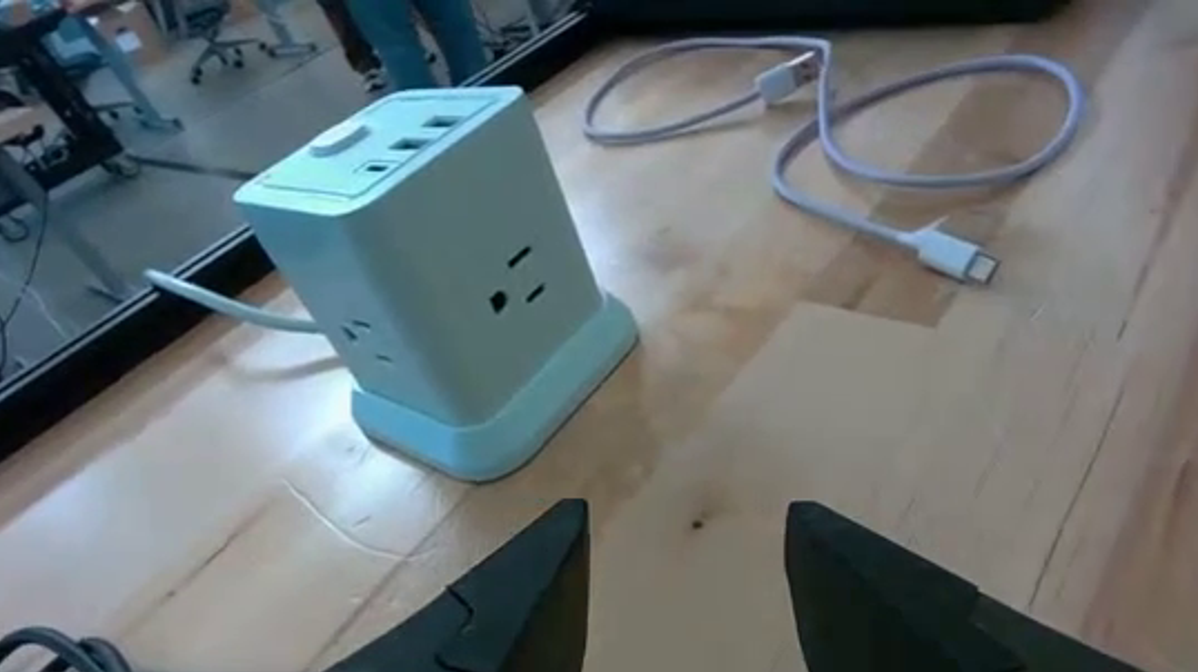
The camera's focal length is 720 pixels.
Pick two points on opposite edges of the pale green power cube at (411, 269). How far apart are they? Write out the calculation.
Physical size ≈ 10.9 cm
Opposite edges: (301, 147), (556, 429)
Size in pixels = √((556 - 301)² + (429 - 147)²) = 380 px
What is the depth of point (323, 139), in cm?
20.3
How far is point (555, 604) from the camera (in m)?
0.074
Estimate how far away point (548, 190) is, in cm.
20.5
